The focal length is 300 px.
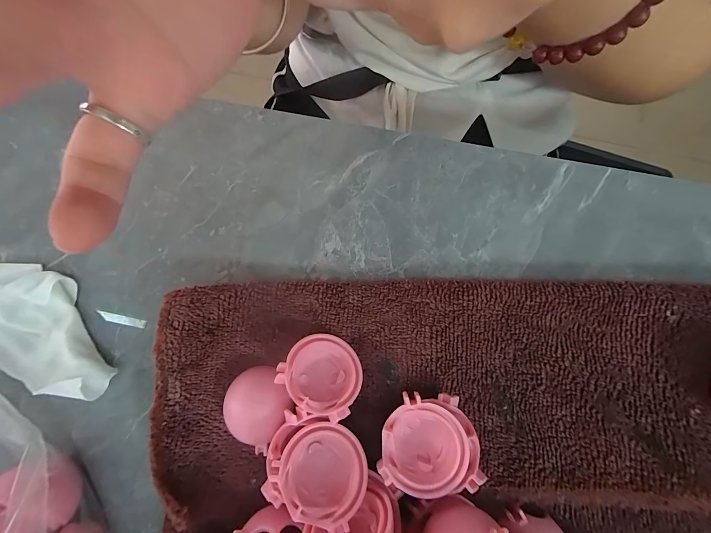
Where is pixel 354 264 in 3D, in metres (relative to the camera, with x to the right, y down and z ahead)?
(0.000, -0.001, 0.142)

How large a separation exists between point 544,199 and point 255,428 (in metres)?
0.161

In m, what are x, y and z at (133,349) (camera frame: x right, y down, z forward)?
(-0.099, 0.037, 0.137)

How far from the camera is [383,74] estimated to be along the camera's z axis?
10.10 inches

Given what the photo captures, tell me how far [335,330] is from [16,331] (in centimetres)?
13.8

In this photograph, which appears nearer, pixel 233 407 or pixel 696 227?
pixel 233 407

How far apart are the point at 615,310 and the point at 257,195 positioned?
0.540 ft

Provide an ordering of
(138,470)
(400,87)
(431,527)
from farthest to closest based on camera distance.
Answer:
(400,87) → (138,470) → (431,527)

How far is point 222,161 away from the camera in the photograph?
0.152m

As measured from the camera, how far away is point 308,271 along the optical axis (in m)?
0.142

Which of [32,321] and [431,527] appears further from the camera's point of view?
[32,321]

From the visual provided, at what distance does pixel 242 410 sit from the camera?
0.119 metres

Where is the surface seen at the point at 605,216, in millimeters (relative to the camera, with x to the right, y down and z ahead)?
(119, -24, 145)

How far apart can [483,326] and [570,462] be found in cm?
6.2

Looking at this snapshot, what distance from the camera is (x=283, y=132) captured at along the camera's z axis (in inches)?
6.08

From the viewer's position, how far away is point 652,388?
12.1cm

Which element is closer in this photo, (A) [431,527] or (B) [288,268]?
(A) [431,527]

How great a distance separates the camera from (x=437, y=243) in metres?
0.143

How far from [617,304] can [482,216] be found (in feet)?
0.211

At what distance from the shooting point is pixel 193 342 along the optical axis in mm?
122

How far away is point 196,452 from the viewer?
0.404ft

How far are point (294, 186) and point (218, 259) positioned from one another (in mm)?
51

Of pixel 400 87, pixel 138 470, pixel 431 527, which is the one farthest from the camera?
pixel 400 87
